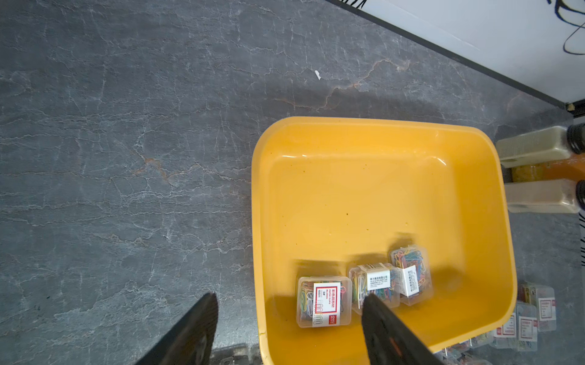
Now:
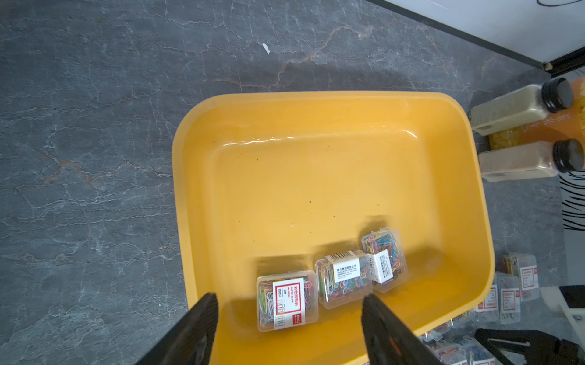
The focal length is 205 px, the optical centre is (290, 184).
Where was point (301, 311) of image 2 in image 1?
[336, 313]
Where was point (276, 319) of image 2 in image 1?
[314, 318]
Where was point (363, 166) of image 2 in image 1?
[395, 186]
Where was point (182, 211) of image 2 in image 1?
[256, 212]
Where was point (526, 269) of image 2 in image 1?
[544, 300]
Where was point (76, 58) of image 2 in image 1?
[165, 73]
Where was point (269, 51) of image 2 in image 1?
[319, 77]
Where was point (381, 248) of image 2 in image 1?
[410, 264]
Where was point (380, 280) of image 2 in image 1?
[407, 293]
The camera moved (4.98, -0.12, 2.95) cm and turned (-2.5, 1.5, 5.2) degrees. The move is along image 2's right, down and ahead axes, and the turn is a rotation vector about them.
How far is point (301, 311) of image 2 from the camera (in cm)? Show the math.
In image 1: (336, 313)
Lens distortion: small, but non-square pixels can throw off triangulation
Estimated depth ≈ 22.6 cm
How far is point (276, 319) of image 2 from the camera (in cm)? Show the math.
In image 1: (314, 318)
Lens distortion: small, but non-square pixels can throw off triangulation
Estimated depth ≈ 21.8 cm
